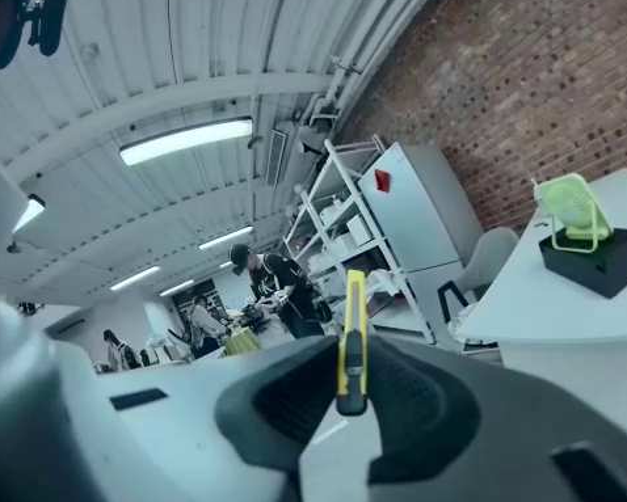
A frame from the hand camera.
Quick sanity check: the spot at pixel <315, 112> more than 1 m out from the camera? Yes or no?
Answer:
yes
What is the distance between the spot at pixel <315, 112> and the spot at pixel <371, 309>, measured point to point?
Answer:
approximately 2.52 m
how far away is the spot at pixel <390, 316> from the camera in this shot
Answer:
approximately 2.14 m
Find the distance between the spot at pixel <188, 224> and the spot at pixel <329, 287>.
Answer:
approximately 3.02 m
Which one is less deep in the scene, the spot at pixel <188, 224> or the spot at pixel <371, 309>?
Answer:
the spot at pixel <371, 309>
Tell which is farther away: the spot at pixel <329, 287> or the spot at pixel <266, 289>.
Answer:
the spot at pixel <329, 287>
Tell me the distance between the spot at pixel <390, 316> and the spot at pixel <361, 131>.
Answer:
approximately 2.21 m
